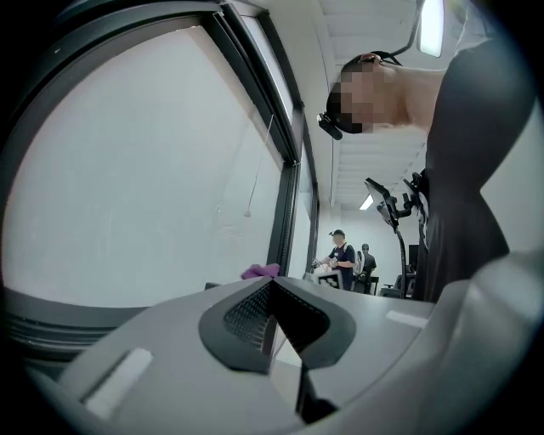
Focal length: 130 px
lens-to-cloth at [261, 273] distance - 0.29 m
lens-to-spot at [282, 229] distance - 0.69 m
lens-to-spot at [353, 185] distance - 3.34 m
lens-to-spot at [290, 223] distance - 0.71 m
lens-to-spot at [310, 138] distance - 1.94 m
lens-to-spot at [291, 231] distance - 0.72 m
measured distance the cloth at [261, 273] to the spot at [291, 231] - 0.46 m
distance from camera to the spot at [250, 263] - 0.51 m
